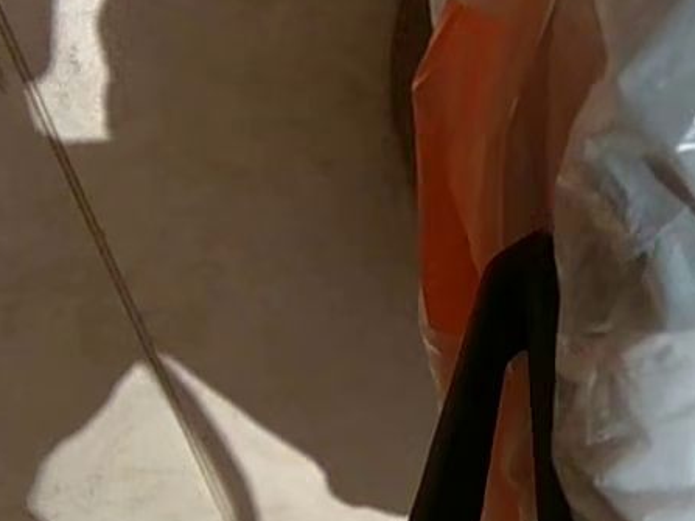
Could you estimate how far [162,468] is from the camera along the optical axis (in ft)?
1.140

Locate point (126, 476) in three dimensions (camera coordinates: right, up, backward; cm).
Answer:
(-7.1, -7.1, -34.6)

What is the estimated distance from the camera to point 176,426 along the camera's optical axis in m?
0.345

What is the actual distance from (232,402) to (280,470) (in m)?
0.030

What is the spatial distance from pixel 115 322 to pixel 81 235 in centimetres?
2.9

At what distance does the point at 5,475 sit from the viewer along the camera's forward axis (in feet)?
1.110

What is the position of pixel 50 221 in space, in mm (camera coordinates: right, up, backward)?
(-87, 11, -323)

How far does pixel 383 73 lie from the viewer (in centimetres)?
33.1

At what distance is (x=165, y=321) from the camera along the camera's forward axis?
33.7cm

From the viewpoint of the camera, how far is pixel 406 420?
36.0 centimetres

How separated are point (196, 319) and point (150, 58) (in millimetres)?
82

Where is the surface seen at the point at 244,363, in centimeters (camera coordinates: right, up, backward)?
(-3.3, -3.4, -34.4)

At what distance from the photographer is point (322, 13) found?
1.061 feet

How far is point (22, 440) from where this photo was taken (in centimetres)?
33.7

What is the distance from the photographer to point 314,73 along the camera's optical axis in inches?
12.89
